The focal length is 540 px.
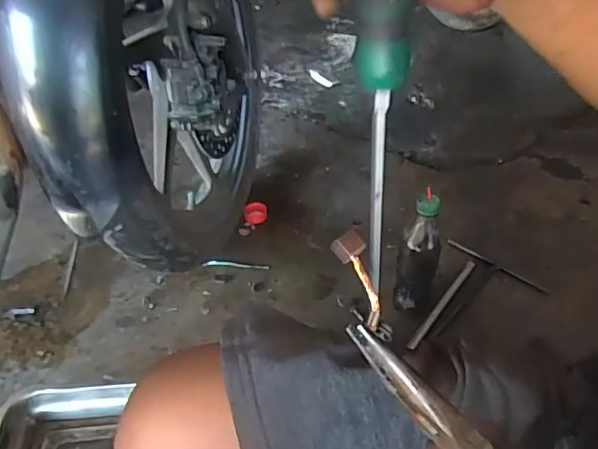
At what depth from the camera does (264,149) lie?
45.91 inches

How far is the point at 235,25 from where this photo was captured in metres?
0.710

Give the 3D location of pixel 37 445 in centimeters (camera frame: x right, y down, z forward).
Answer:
(-30.7, 26.4, 66.0)

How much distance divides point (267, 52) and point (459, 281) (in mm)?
938

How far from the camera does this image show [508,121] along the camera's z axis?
50.62 inches

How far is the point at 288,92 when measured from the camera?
137.7 cm

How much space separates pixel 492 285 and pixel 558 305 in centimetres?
10.9

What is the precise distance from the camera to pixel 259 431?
32.8cm

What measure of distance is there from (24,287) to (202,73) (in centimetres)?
46.4

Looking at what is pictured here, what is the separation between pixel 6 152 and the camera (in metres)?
0.437

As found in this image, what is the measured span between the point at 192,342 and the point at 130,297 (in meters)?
0.134

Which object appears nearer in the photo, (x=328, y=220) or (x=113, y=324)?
(x=113, y=324)

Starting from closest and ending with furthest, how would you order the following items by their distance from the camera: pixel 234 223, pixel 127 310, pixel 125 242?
pixel 125 242 → pixel 127 310 → pixel 234 223

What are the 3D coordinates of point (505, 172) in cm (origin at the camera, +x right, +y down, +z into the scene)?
(43.5, -10.7, 111.0)

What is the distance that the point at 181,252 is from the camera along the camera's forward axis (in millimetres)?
741

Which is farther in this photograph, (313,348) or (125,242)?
(125,242)

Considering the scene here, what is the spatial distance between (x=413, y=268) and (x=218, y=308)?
1.007 feet

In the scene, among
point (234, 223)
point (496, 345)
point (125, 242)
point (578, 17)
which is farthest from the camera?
point (234, 223)

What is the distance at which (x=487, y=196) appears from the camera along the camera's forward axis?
101.8cm

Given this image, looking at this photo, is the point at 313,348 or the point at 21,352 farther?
the point at 21,352

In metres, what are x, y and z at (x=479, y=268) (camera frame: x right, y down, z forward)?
(0.304, 0.075, 0.880)

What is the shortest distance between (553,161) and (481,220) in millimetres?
306

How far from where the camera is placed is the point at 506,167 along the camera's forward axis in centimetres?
112.1
